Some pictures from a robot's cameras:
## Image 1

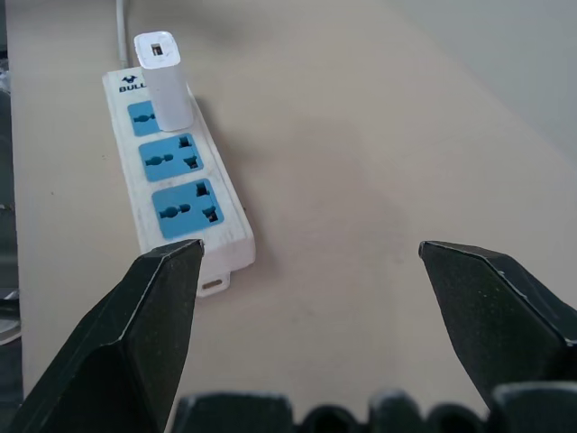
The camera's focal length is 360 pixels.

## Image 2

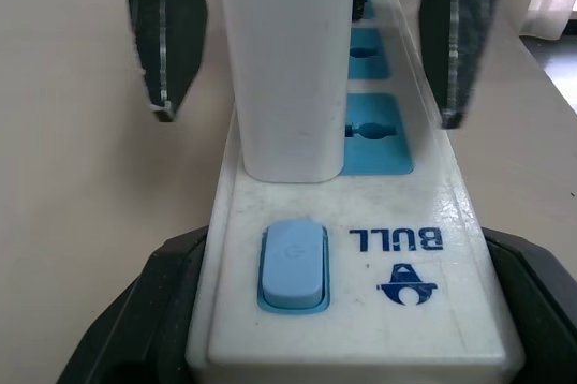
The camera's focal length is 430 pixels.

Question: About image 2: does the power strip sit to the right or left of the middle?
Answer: right

